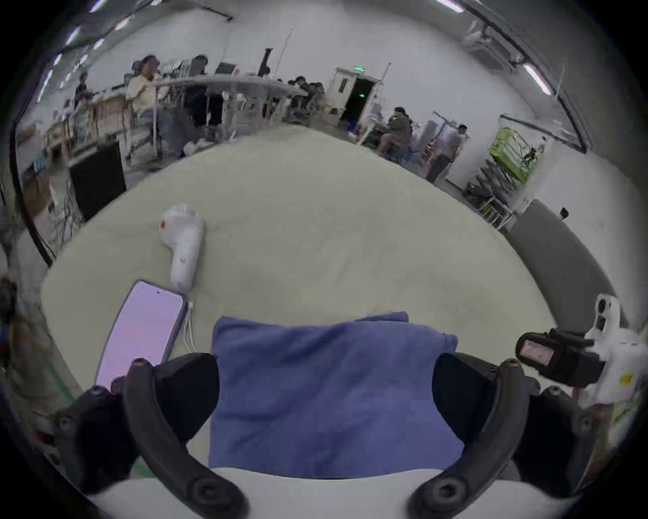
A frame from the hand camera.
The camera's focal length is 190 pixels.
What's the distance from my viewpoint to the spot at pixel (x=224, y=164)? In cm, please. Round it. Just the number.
42
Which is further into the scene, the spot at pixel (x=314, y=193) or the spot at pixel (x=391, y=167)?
spot at pixel (x=391, y=167)
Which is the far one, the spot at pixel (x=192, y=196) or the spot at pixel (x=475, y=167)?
spot at pixel (x=475, y=167)
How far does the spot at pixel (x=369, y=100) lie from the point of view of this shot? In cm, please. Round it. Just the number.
476
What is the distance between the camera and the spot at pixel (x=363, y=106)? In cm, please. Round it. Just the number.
506
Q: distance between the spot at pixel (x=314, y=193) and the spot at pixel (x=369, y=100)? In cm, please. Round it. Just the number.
684
